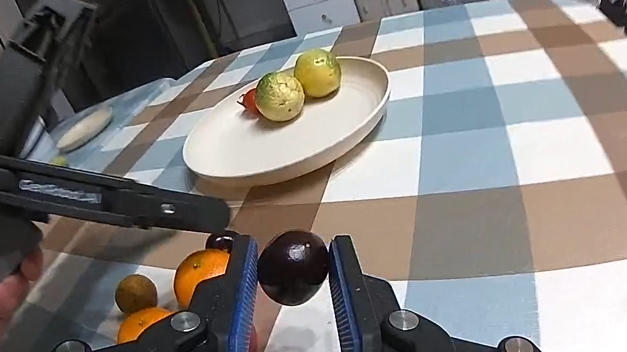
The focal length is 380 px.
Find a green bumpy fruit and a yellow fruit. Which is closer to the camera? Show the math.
Green bumpy fruit: at (278, 91), depth ≈ 34.1 cm
Yellow fruit: at (136, 294), depth ≈ 21.2 cm
Comparison: 21.2 < 34.1
Answer: yellow fruit
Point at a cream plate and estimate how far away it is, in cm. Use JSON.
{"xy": [233, 147], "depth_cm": 36.2}
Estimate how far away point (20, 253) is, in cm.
15.1
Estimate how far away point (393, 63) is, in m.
0.402
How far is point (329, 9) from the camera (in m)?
1.790
